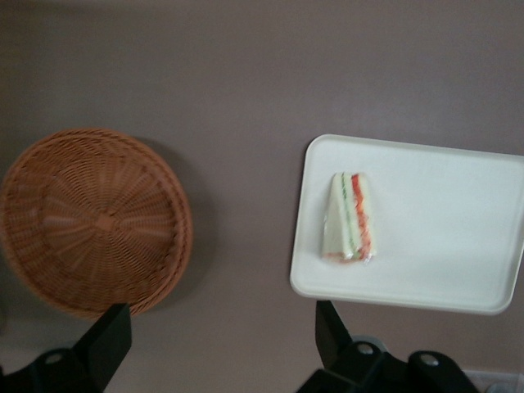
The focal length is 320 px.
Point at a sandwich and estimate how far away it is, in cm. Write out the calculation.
Pixel: (350, 218)
Edges: (325, 215), (369, 219)
Apparent span = √((369 - 325)² + (219 - 215)²) = 44 px
True span ≈ 6.9 cm
Distance from the camera = focal length × true span / apparent span = 320 × 6.9 / 44 = 50.2 cm
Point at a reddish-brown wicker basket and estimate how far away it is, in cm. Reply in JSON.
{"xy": [91, 216], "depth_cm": 50.6}
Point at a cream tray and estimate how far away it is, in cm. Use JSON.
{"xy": [442, 237], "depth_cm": 52.4}
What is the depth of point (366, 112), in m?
0.50
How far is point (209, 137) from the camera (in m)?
0.50
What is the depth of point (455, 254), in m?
0.53
